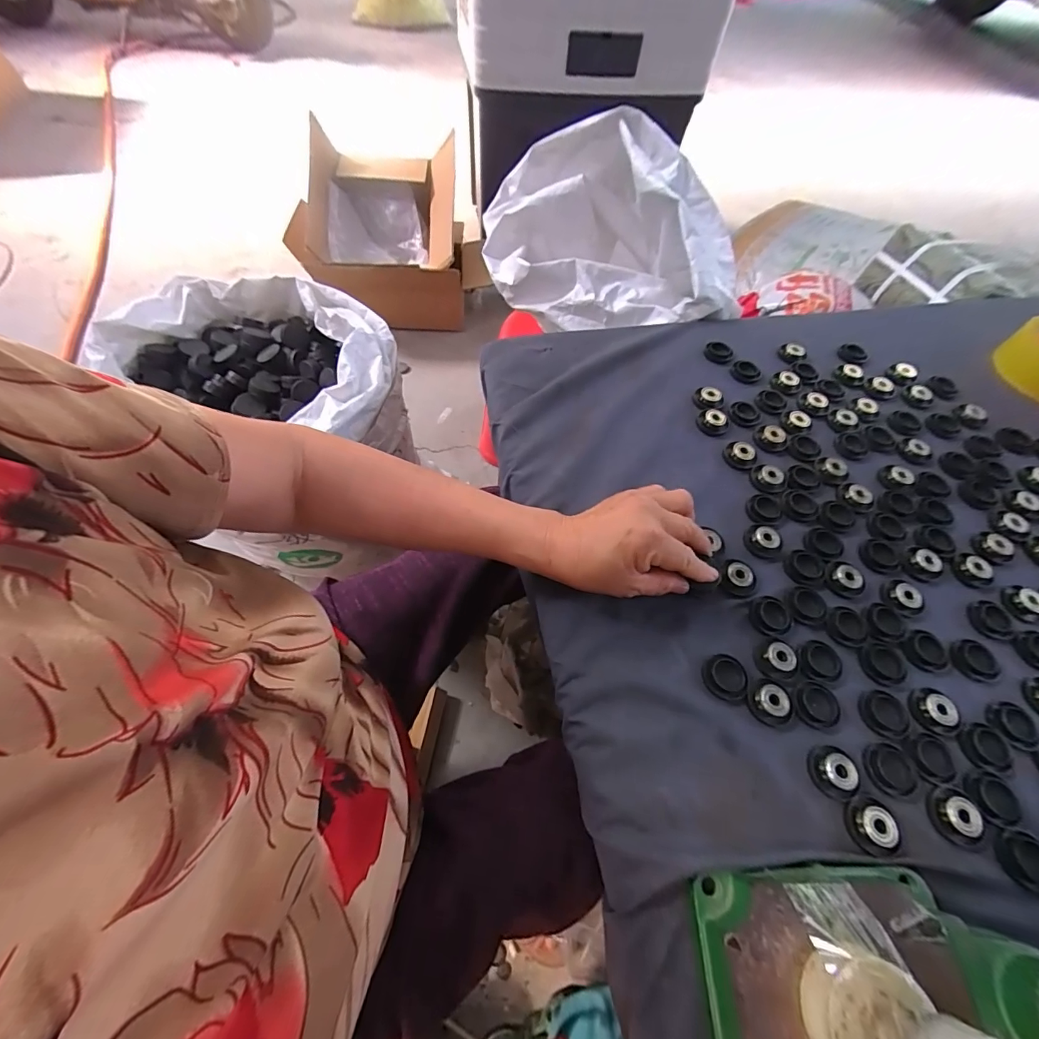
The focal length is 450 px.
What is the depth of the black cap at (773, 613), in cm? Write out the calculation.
Endpoints: (749, 618), (791, 618)
True size ≈ 3.4 cm
Size in the image = 791 - 749 = 42 px
Distance from the camera = focal length * true size / size in the image = 450 * 3.4 / 42 = 36.4 cm
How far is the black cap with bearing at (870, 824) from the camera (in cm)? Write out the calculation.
Endpoints: (873, 799), (873, 856)
True size ≈ 3.7 cm
Size in the image = 856 - 799 = 57 px
Distance from the camera = focal length * true size / size in the image = 450 * 3.7 / 57 = 29.2 cm
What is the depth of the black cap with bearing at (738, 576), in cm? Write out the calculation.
Endpoints: (738, 560), (738, 596)
True size ≈ 3.1 cm
Size in the image = 596 - 560 = 36 px
Distance from the camera = focal length * true size / size in the image = 450 * 3.1 / 36 = 38.8 cm
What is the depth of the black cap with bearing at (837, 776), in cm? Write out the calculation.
Endpoints: (834, 747), (834, 798)
True size ≈ 3.5 cm
Size in the image = 798 - 747 = 51 px
Distance from the camera = focal length * true size / size in the image = 450 * 3.5 / 51 = 30.9 cm
